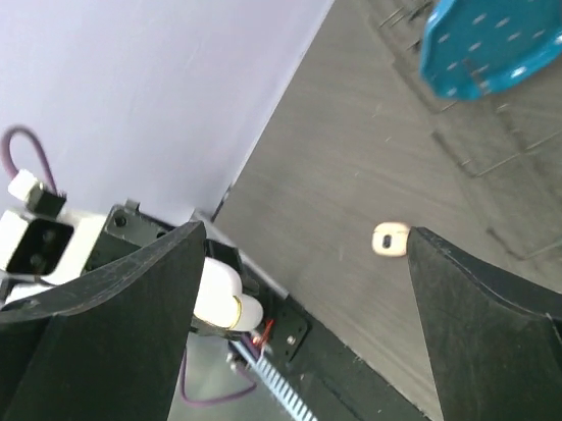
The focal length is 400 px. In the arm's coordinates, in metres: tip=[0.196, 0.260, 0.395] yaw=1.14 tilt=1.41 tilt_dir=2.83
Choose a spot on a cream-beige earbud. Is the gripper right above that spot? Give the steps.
Cream-beige earbud: pixel (390, 240)
Spot straight below the gripper: (531, 343)
Gap right in the image ≈ -0.133 m
Gap up in the image ≈ 0.136 m
Image right, in the arm's axes = (cos(yaw), sin(yaw)) = (cos(1.14), sin(1.14)) = (0.418, 0.909)
Image up, in the arm's axes = (-sin(yaw), cos(yaw)) = (-0.909, 0.418)
Move = gap right · image right + gap up · image up = -0.133 · (0.418, 0.909) + 0.136 · (-0.909, 0.418) = (-0.179, -0.064) m
Target = tip + move = (0.196, 0.260) + (-0.179, -0.064) = (0.017, 0.196) m
Distance to move = √((-0.179)² + (-0.064)²) = 0.190 m
Lined up (within 0.02 m)? 0.190 ≥ 0.02, so no
